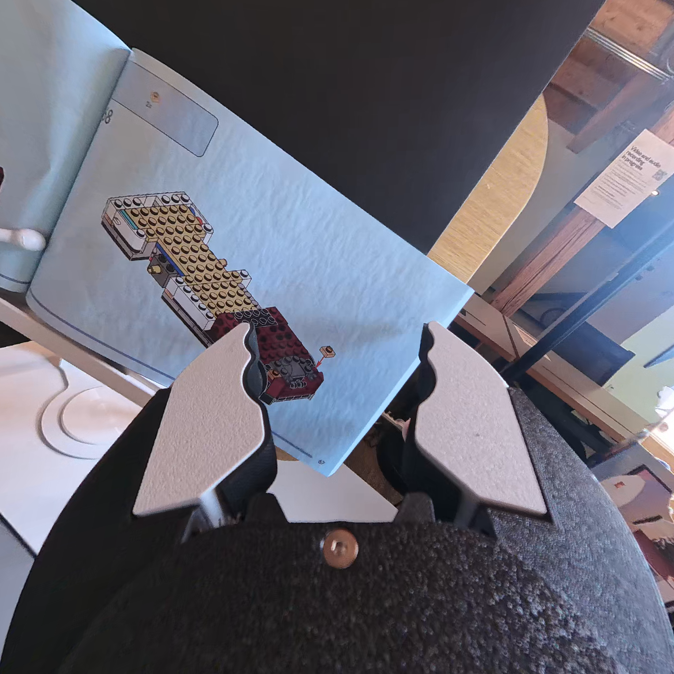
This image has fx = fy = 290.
[request] What's the z-distance of the spot at x=373, y=404 from the camera? (in cm) Leave out the unit.
[reply] 15.7
[request] camera to the spot at x=384, y=257 distance pls
(in cm) Leave out the unit.
[reply] 13.9
[request] Depth reading at the spot at x=34, y=365? (in cm) Leave out the unit.
[reply] 28.0
[request] What depth would a depth sensor at the camera report for the spot at x=140, y=57? (in cm) Leave out the unit.
[reply] 12.3
